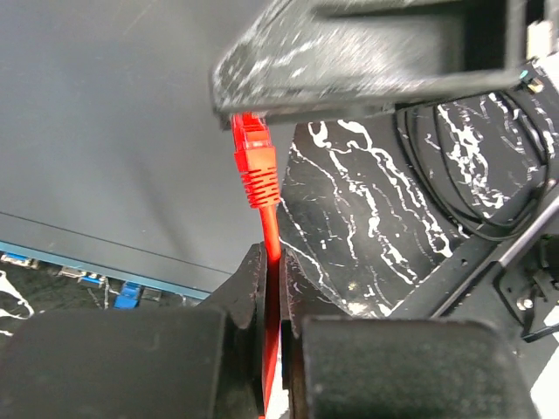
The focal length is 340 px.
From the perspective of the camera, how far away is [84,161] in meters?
0.221

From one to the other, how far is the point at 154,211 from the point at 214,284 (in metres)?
0.064

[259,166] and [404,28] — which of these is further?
[259,166]

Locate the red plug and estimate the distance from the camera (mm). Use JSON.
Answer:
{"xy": [253, 161], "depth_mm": 122}

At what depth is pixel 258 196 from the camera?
12.5cm

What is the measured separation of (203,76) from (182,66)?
1.8 cm

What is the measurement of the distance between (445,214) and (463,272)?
0.217 feet

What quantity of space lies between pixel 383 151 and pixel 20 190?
321mm

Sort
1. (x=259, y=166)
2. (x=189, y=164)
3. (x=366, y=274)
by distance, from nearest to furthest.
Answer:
1. (x=259, y=166)
2. (x=189, y=164)
3. (x=366, y=274)

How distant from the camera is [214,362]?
0.044 metres

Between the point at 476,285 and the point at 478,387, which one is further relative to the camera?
the point at 476,285

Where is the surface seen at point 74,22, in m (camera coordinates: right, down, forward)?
(-0.148, -0.137, 0.242)

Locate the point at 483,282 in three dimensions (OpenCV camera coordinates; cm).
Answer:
(22.2, 7.6, 37.0)

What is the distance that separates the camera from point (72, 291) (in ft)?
0.778

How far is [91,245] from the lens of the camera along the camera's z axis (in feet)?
0.689

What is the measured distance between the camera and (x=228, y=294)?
9.1cm

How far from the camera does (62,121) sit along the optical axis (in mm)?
222

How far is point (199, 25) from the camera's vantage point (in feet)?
0.912
